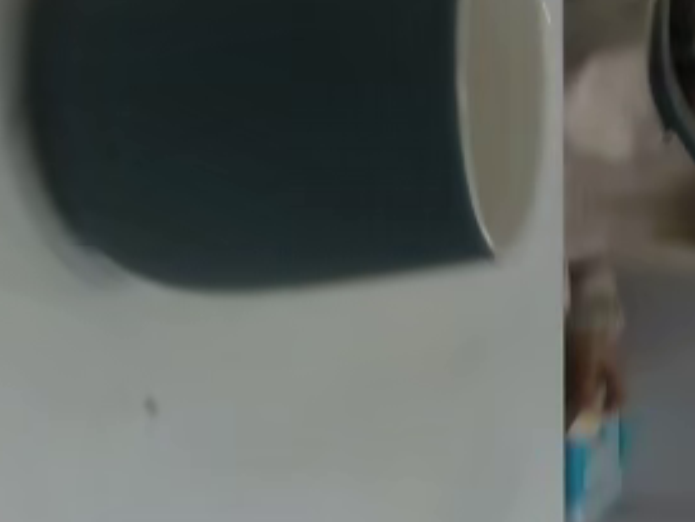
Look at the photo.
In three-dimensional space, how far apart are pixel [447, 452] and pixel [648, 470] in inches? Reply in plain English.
It comes to 46.6 inches.
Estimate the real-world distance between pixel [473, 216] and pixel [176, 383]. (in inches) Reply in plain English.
About 4.5 inches, straight-line.
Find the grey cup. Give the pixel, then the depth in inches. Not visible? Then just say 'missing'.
[242, 64], 11.3 inches
